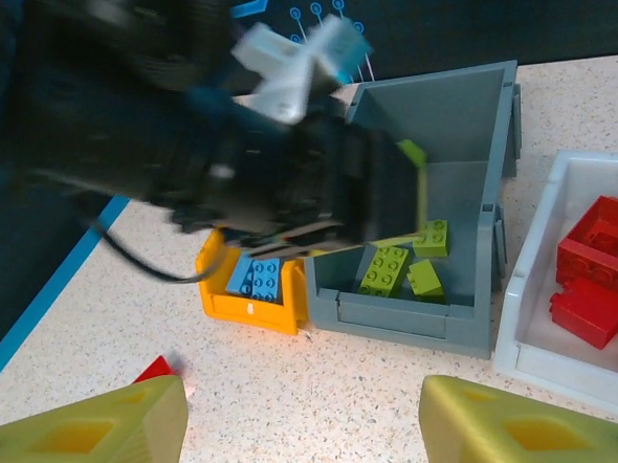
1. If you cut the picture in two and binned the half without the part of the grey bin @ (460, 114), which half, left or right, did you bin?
left
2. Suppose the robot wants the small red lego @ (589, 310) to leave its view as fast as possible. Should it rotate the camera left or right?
left
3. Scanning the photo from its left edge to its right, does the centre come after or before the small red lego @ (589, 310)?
before
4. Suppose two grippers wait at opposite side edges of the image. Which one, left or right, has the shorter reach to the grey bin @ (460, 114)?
right
